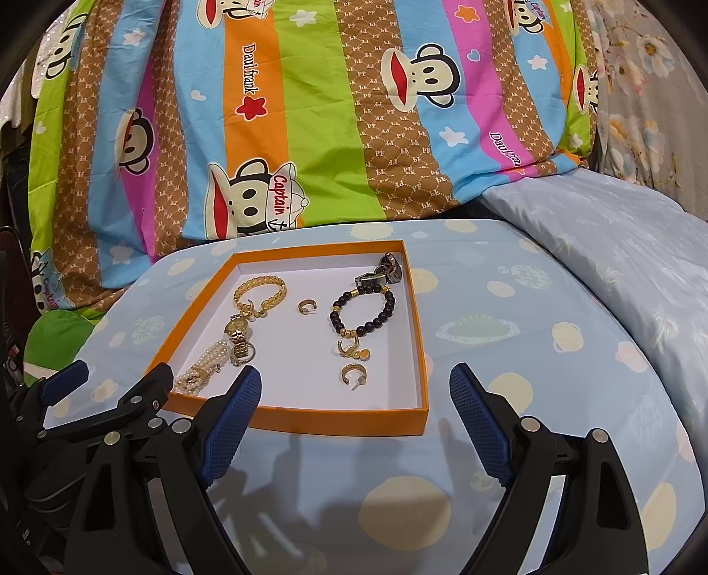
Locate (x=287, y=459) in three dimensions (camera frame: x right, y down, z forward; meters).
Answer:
(-0.042, 0.099, 0.142)

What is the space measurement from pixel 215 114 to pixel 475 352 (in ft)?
2.036

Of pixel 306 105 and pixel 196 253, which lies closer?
pixel 196 253

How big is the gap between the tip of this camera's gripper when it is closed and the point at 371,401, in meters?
0.055

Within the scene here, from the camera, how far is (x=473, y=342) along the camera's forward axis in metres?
0.204

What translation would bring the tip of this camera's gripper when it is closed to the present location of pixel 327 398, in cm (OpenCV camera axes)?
(-2.1, 3.3, 4.9)

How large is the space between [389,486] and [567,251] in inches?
12.65

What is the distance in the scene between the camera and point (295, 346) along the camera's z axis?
0.221 m

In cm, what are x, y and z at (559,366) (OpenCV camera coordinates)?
(16.0, 5.5, 16.7)

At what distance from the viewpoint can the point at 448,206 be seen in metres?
0.454

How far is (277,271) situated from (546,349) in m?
0.297

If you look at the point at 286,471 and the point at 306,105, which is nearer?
the point at 286,471

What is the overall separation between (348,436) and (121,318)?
1.178 feet

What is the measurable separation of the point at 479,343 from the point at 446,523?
139mm

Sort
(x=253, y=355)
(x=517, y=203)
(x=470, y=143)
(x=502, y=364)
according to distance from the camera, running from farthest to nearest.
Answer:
(x=470, y=143)
(x=517, y=203)
(x=253, y=355)
(x=502, y=364)

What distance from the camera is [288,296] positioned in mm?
281

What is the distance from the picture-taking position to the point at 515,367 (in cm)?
17.6

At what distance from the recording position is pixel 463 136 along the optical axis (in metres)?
0.494

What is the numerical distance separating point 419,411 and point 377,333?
99 mm

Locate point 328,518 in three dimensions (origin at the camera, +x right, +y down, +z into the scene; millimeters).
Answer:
(-14, 118, 111)

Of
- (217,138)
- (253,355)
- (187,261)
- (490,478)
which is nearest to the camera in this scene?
(490,478)

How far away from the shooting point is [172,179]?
0.497m

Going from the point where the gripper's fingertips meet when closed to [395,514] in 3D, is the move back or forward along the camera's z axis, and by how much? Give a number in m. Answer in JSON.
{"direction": "back", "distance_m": 0.019}

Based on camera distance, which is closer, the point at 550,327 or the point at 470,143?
the point at 550,327

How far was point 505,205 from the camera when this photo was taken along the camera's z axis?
0.381 m

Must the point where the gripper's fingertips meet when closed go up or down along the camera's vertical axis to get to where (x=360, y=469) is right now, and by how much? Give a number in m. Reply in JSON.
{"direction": "down", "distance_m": 0.062}

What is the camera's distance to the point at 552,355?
177 mm
